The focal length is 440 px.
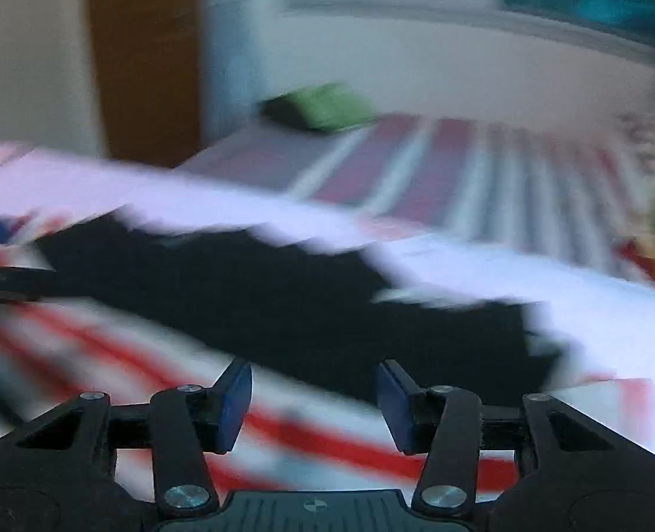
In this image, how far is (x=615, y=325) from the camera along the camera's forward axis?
0.853 feet

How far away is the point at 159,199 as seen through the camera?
398 millimetres

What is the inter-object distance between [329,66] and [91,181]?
4.422ft

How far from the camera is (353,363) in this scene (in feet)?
0.76

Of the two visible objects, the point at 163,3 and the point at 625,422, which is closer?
the point at 625,422

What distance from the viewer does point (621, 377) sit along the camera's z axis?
22.1cm

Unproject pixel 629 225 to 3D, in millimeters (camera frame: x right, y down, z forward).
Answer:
(760, -103, 908)

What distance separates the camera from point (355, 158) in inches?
46.40

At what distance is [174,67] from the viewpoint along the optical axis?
1.74 m

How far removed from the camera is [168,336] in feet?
0.80

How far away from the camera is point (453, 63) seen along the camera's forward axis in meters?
1.43

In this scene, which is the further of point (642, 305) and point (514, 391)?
point (642, 305)

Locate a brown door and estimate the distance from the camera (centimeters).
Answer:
[140,4], 162.1 centimeters

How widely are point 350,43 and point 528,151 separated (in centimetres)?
77.5

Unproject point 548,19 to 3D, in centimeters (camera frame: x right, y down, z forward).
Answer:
(79.8, -88.5, 124.3)

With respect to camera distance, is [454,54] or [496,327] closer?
[496,327]

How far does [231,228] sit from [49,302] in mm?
154

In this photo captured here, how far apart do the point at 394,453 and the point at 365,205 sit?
2.664 ft
